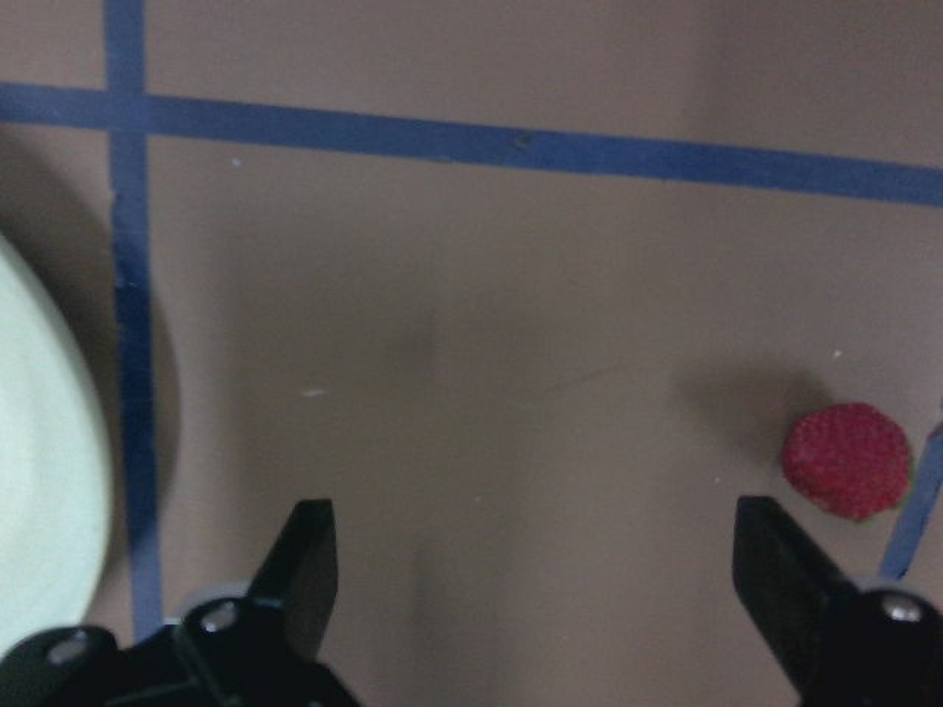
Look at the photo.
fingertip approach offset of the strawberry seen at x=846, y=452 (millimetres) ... 24
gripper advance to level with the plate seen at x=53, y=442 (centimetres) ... 2.5
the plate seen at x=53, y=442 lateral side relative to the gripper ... left
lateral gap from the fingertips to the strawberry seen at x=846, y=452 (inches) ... 3.2 right
